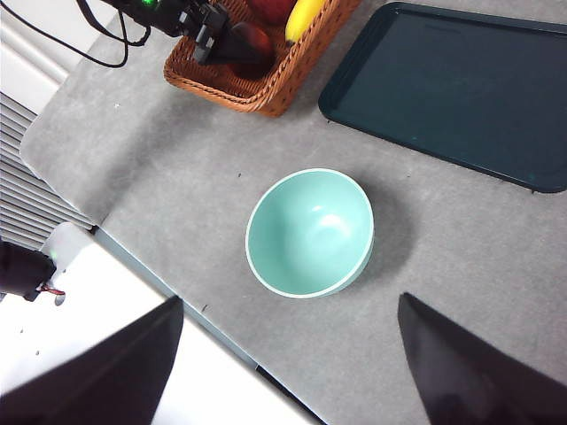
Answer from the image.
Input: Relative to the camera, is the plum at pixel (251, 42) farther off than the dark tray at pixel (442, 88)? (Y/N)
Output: Y
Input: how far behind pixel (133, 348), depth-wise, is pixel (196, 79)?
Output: 45.4 cm
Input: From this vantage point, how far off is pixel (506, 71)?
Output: 38.3 cm
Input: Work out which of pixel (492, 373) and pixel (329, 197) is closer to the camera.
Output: pixel (492, 373)
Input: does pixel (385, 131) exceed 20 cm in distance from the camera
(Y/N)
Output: Y
